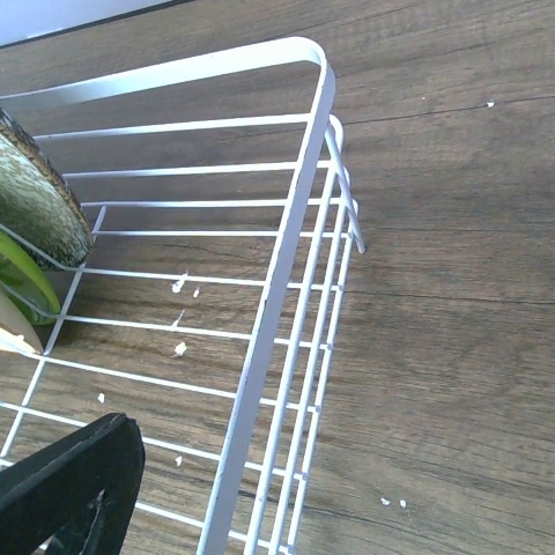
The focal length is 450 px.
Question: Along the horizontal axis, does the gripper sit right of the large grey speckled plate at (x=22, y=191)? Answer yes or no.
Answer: Yes

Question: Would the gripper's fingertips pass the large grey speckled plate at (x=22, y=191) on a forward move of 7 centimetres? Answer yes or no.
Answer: No

